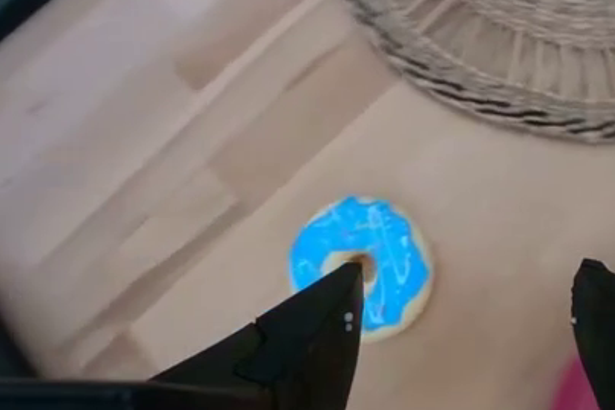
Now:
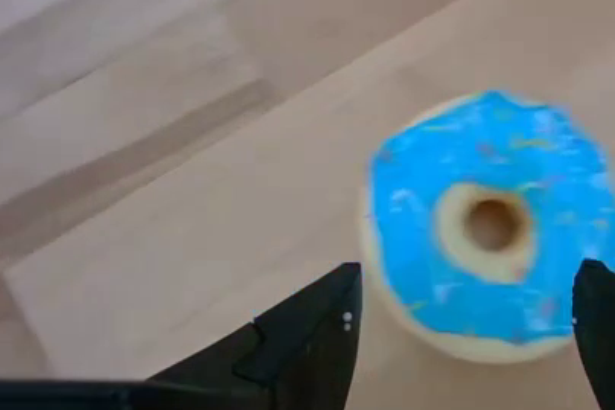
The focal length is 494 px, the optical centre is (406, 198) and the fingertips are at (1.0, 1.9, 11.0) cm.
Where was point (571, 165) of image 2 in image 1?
[389, 234]
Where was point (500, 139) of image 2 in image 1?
[350, 225]
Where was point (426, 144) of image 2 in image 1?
[313, 233]
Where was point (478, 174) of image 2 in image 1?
[342, 246]
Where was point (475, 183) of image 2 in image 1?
[341, 251]
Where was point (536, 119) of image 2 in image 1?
[370, 211]
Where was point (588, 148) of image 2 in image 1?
[398, 222]
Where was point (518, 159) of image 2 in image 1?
[361, 234]
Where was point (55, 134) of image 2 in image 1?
[138, 253]
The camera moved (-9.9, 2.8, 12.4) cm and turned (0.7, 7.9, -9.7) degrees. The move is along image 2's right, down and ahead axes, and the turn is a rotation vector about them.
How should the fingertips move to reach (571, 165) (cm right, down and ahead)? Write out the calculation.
Same point in image 1: (389, 234)
Lens distortion: small
Without the rotation = (389, 234) rotated by (-0.7, -7.9, 9.7) degrees = (314, 231)
Disparity in x = 314 - 571 = -257 px
Pixels from centre = 314 - 406 = -92 px
Depth = (focal length × move right - pixels from centre × move ahead) / disparity = (494 × (-9.9) - (-92) × 12.4) / (-257) = (-4890.6 - (-1140.8)) / (-257) = -3749.8 / (-257) = 14.6 cm
Right of the camera = (x - centre x) × depth / focal length = (571 - 406) × 14.6 / 494 = 4.9 cm
Down from the camera = (y - centre y) × depth / focal length = (165 - 198) × 14.6 / 494 = -1.0 cm
Offset = (right, down, depth) - fingertips = (4.9, -1.0, 14.6) - (1.0, 1.9, 11.0) = (3.9, -2.9, 3.6) cm
Would closing now pinch that exact spot? no
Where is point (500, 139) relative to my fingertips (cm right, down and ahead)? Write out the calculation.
Same point in image 1: (350, 225)
Lens distortion: small
Without the rotation = (350, 225) rotated by (-0.7, -7.9, 9.7) degrees = (275, 216)
Disparity in x = 275 - 500 = -225 px
Pixels from centre = 275 - 406 = -131 px
Depth = (focal length × move right - pixels from centre × move ahead) / disparity = (494 × (-9.9) - (-131) × 12.4) / (-225) = (-4890.6 - (-1624.4)) / (-225) = -3266.2 / (-225) = 14.5 cm
Right of the camera = (x - centre x) × depth / focal length = (500 - 406) × 14.5 / 494 = 2.8 cm
Down from the camera = (y - centre y) × depth / focal length = (139 - 198) × 14.5 / 494 = -1.7 cm
Offset = (right, down, depth) - fingertips = (2.8, -1.7, 14.5) - (1.0, 1.9, 11.0) = (1.8, -3.6, 3.5) cm
Would closing now pinch that exact spot? no
